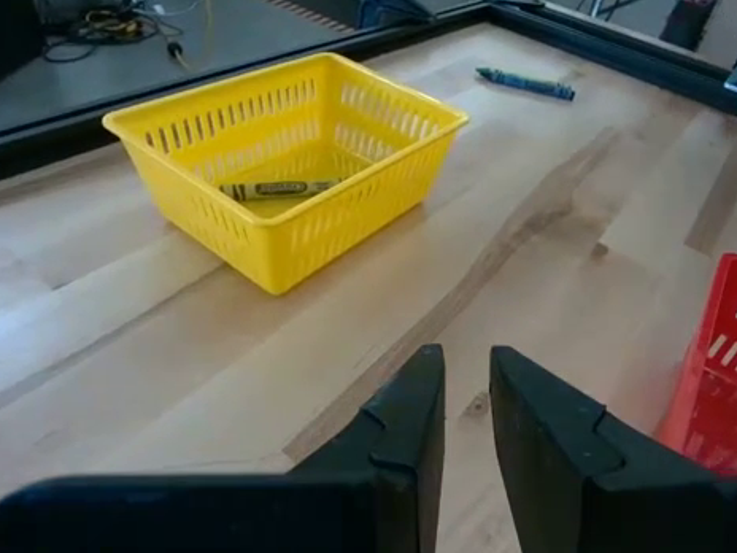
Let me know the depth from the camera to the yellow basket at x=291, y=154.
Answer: 33.6cm.
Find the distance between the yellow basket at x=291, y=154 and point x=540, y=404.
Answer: 28.8cm.
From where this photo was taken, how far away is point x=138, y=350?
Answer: 22.5cm.
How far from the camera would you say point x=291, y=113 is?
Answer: 32.7cm.
